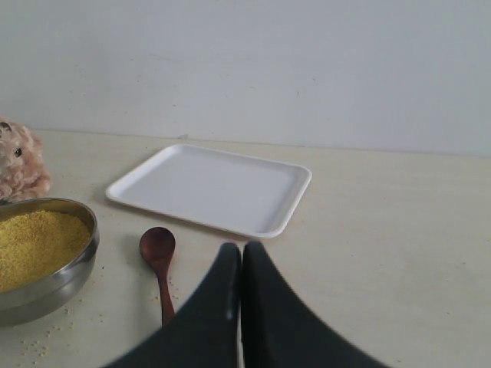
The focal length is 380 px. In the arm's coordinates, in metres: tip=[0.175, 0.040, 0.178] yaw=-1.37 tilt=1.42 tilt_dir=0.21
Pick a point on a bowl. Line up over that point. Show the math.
Bowl: at (46, 261)
Going straight down, the gripper lands: below the picture
Offset right in the picture: about -0.184 m
Offset up in the picture: about 0.179 m
Picture right, in the arm's axes = (cos(yaw), sin(yaw)) = (cos(-1.37), sin(-1.37)) = (0.199, -0.980)
Picture up, in the arm's axes = (-sin(yaw), cos(yaw)) = (0.980, 0.199)
Move = offset right * picture right + offset up * picture up = -0.184 * (0.199, -0.980) + 0.179 * (0.980, 0.199) = (0.139, 0.216) m
New position = tip + move = (0.175, 0.040) + (0.139, 0.216) = (0.314, 0.256) m
Distance to move = sqrt(0.139^2 + 0.216^2) = 0.257 m
Lined up before the move (within 0.02 m)? 0.257 >= 0.02, so no
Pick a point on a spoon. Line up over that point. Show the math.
Spoon: at (157, 248)
Going straight down, the gripper lands: below the picture
Offset right in the picture: about -0.098 m
Offset up in the picture: about 0.237 m
Picture right, in the arm's axes = (cos(yaw), sin(yaw)) = (cos(-1.37), sin(-1.37)) = (0.199, -0.980)
Picture up, in the arm's axes = (-sin(yaw), cos(yaw)) = (0.980, 0.199)
Move = offset right * picture right + offset up * picture up = -0.098 * (0.199, -0.980) + 0.237 * (0.980, 0.199) = (0.213, 0.143) m
New position = tip + move = (0.175, 0.040) + (0.213, 0.143) = (0.388, 0.183) m
Distance to move = sqrt(0.213^2 + 0.143^2) = 0.257 m
Lined up before the move (within 0.02 m)? 0.257 >= 0.02, so no
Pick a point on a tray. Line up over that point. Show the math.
Tray: at (211, 188)
Going straight down, the gripper lands: below the picture
Offset right in the picture: about -0.049 m
Offset up in the picture: about 0.378 m
Picture right, in the arm's axes = (cos(yaw), sin(yaw)) = (cos(-1.37), sin(-1.37)) = (0.199, -0.980)
Picture up, in the arm's axes = (-sin(yaw), cos(yaw)) = (0.980, 0.199)
Move = offset right * picture right + offset up * picture up = -0.049 * (0.199, -0.980) + 0.378 * (0.980, 0.199) = (0.361, 0.123) m
New position = tip + move = (0.175, 0.040) + (0.361, 0.123) = (0.536, 0.163) m
Distance to move = sqrt(0.361^2 + 0.123^2) = 0.381 m
Lined up before the move (within 0.02 m)? 0.381 >= 0.02, so no
